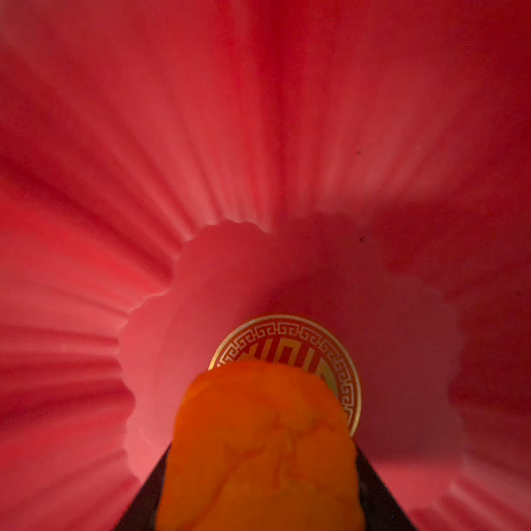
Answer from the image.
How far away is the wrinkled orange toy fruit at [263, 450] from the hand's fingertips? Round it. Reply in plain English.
Something like 0.03 m.
